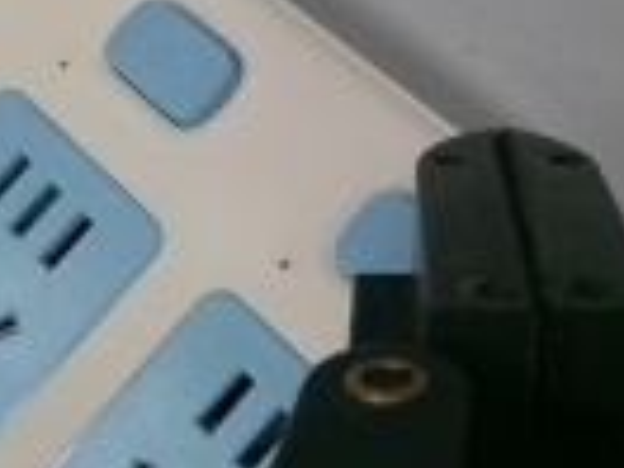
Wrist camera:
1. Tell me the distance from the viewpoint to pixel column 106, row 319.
0.125 meters
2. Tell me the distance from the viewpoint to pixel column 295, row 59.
0.126 meters
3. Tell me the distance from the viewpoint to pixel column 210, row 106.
0.128 meters
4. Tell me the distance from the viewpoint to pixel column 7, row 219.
0.132 meters
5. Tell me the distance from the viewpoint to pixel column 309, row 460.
0.064 meters
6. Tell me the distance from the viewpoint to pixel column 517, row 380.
0.075 meters
